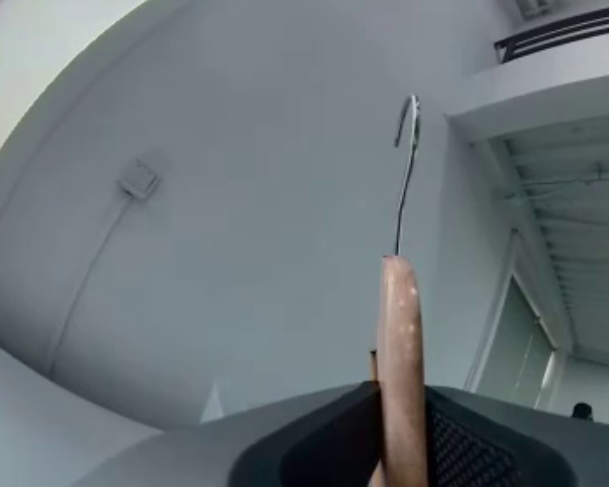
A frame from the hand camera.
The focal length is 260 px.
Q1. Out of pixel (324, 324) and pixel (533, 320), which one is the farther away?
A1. pixel (533, 320)

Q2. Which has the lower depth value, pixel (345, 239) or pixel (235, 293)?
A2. pixel (235, 293)

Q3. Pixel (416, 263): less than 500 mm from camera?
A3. no

